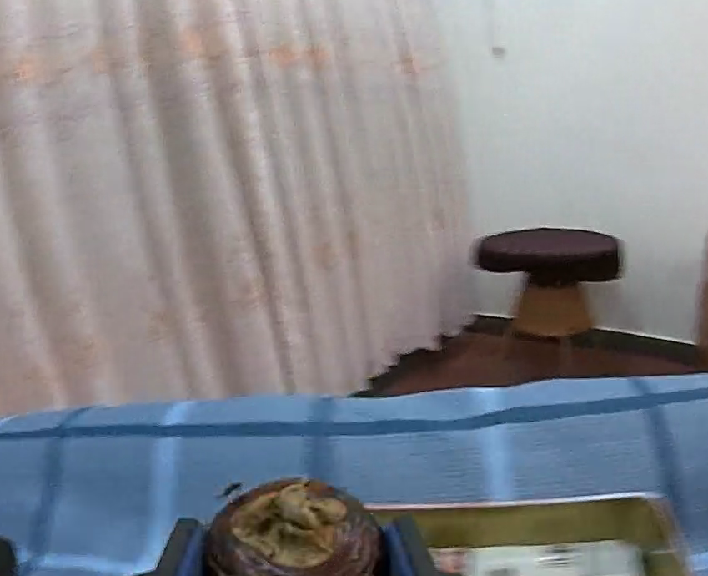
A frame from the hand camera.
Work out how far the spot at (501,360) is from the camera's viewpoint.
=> Approximately 217 cm
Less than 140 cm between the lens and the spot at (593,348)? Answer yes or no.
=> No
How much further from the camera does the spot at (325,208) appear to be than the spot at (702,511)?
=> Approximately 151 cm
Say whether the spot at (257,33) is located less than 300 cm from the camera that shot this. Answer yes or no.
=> Yes
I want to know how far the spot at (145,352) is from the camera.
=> Approximately 121 cm
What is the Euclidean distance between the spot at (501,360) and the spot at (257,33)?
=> Approximately 161 cm
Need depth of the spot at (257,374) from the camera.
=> Approximately 145 cm
